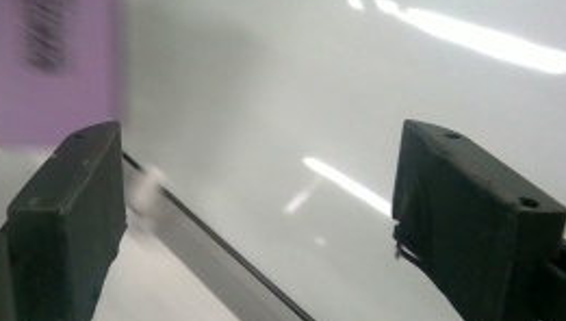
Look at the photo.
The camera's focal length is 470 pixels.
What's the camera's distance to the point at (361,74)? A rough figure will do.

~187 millimeters

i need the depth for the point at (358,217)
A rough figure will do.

~178 millimeters

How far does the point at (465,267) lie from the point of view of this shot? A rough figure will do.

~86 millimeters

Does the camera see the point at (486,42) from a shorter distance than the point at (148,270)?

yes

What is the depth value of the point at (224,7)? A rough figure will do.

~228 millimeters

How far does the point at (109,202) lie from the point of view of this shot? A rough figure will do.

~87 millimeters

